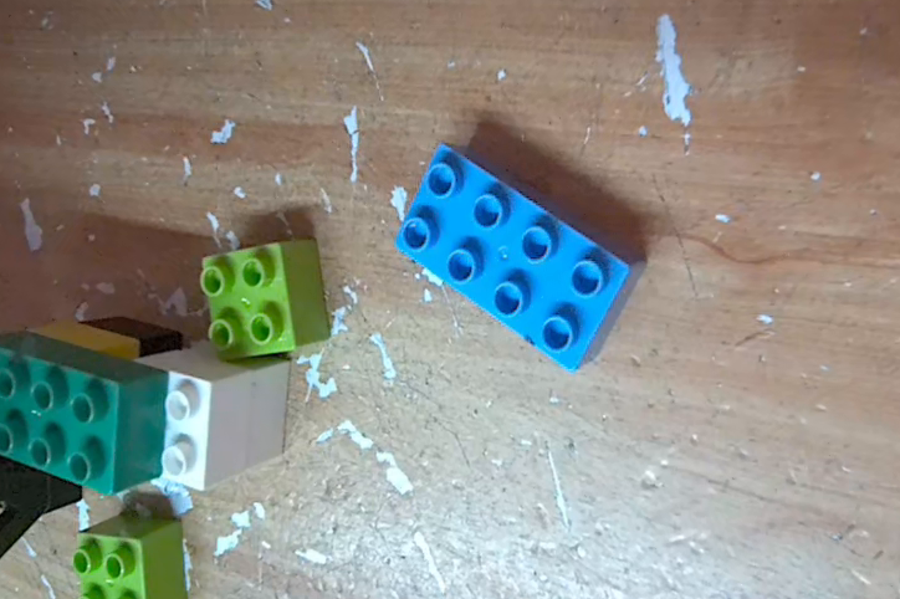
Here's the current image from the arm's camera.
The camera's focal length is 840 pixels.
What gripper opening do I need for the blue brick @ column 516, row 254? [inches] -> 1.2in.
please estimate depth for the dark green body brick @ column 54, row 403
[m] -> 0.247m.
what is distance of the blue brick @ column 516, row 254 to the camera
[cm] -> 22.7cm.
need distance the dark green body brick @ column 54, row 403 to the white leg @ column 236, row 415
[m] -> 0.052m.
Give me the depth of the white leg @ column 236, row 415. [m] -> 0.264m.
